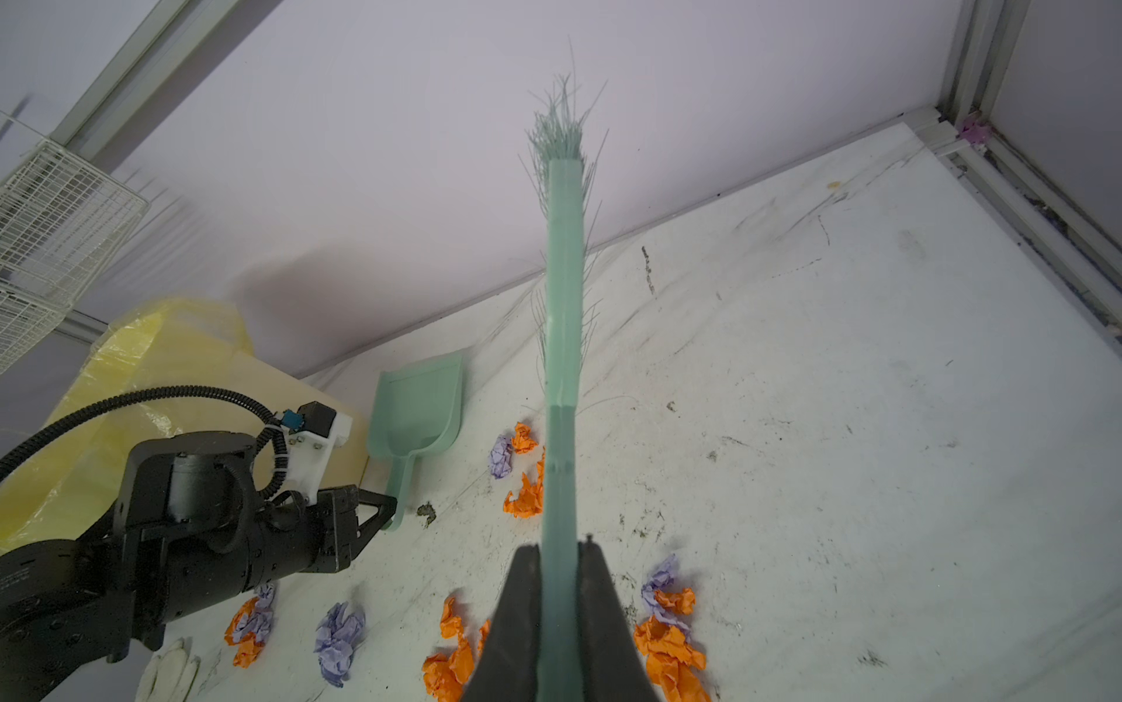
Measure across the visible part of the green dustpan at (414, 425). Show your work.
Physical span ~ 21.4 cm
Endpoints: (398, 525), (425, 359)
Span in pixels = sqrt((425 - 398)**2 + (525 - 359)**2) = 168 px
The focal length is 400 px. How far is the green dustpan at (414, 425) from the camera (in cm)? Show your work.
Distance = focal length * physical span / span in pixels = 400 * 21.4 / 168 = 51.0 cm
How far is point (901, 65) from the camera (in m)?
0.384
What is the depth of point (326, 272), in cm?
58.3
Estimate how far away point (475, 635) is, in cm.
36.9
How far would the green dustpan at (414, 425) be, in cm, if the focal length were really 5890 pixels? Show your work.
Distance = focal length * physical span / span in pixels = 5890 * 21.4 / 168 = 750.3 cm
